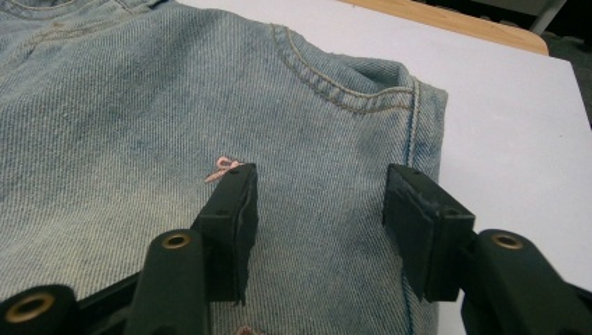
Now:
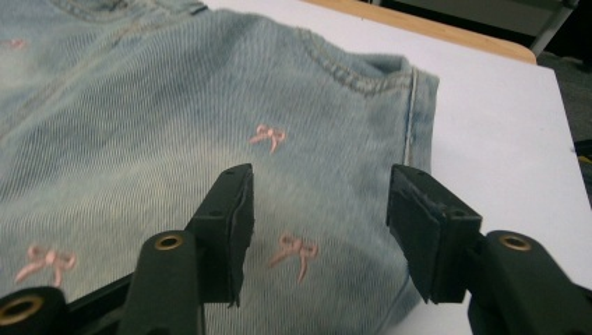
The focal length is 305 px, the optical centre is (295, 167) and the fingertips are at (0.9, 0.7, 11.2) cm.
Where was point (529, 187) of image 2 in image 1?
[549, 210]
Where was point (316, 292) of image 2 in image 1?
out of view
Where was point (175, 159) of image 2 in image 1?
[106, 212]
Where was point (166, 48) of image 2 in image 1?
[93, 61]
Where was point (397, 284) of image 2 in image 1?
out of view
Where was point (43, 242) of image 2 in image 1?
out of view
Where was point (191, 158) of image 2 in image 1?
[129, 208]
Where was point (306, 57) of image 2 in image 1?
[280, 65]
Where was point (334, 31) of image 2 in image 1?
[318, 23]
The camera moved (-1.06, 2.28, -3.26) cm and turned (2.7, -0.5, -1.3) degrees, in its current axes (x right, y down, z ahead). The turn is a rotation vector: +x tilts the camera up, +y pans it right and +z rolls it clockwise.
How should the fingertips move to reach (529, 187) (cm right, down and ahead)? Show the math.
In image 1: (549, 210)
Lens distortion: small
Corrected for the turn = (549, 210) rotated by (-2.7, 0.5, 1.3) degrees = (554, 231)
Shift in y = 231 − 187 = 44 px
Pixels from centre = 231 − 167 = 64 px
Depth = (focal length × move down − pixels from centre × move ahead) / shift = (305 × 2.28 − 64 × (-3.26)) / 44 = (695.4 − (-208.64)) / 44 = 904.04 / 44 = 20.5 cm
Right of the camera ≈ 16.0 cm
Down from the camera ≈ 1.4 cm
From the fingertips = (right, down, depth) − fingertips = (16.0, 1.4, 20.5) − (0.9, 0.7, 11.2) = (15.1, 0.7, 9.3) cm
Between the fingers? no
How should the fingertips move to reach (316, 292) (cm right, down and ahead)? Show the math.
In image 1: out of view, so can't triangulate
Estimated depth ≈ 12.0 cm
Right of the camera = (x − centre x) × depth / focal length = (316 − 295) × 12.0 / 305 = 0.8 cm
Down from the camera = (y − centre y) × depth / focal length = (292 − 167) × 12.0 / 305 = 4.9 cm
From the fingertips = (right, down, depth) − fingertips = (0.8, 4.9, 12.0) − (0.9, 0.7, 11.2) = (-0.1, 4.2, 0.8) cm
Between the fingers? no
